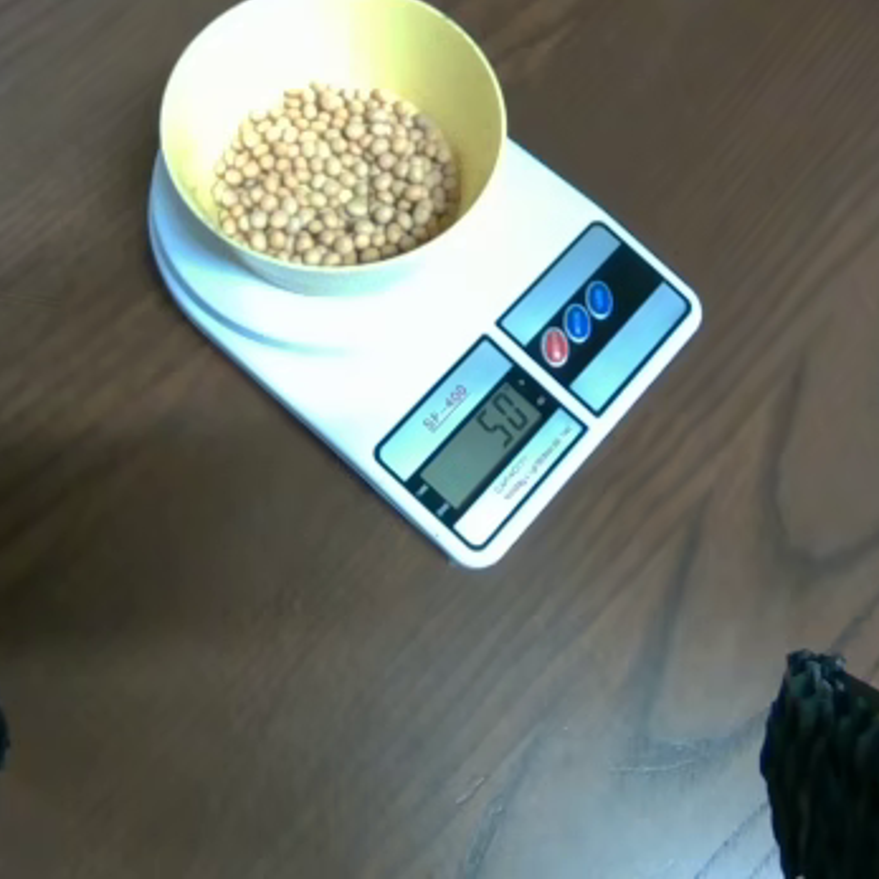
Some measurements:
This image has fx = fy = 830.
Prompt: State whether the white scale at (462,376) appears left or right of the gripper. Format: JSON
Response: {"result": "right"}

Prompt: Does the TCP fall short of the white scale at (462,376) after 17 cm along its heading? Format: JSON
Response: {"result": true}

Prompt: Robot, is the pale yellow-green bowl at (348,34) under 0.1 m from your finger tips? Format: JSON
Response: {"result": false}

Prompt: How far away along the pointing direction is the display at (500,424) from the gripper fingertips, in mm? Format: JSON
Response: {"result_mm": 214}

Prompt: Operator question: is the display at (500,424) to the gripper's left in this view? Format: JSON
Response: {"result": false}

